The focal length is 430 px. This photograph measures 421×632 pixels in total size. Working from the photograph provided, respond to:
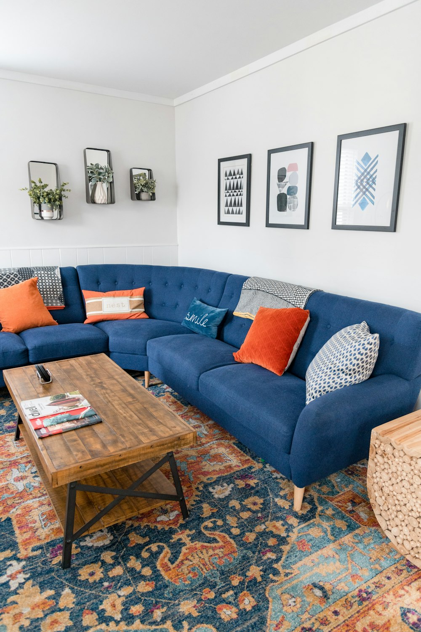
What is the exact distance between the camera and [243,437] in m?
2.34

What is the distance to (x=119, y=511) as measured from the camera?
185 centimetres

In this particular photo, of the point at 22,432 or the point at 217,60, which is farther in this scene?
the point at 217,60

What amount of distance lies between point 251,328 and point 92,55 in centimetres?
235

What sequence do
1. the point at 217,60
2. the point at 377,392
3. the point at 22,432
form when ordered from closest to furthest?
1. the point at 377,392
2. the point at 22,432
3. the point at 217,60

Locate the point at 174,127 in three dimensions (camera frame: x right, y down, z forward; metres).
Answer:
(-0.37, -1.96, 4.45)

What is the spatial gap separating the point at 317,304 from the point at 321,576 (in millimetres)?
1511

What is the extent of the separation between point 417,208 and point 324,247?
0.70m

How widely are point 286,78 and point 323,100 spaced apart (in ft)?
1.39

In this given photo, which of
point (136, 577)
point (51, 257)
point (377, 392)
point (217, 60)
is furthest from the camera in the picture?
point (51, 257)

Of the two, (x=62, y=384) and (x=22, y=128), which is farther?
(x=22, y=128)

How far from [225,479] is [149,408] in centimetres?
58

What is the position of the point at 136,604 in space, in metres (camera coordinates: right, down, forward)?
(-0.27, 1.03, 1.54)

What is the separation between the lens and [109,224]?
4242 millimetres

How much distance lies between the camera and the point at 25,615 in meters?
1.49

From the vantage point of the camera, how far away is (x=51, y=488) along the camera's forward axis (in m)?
2.01

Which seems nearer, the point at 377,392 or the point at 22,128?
the point at 377,392

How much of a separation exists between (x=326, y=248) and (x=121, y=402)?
1.72 meters

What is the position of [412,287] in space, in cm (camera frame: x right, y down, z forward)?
(115, -16, 244)

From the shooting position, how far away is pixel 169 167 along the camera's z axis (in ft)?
14.8

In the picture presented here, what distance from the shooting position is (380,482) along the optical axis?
1864mm

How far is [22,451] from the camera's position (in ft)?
8.20

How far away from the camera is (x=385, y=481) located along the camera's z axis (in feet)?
6.03
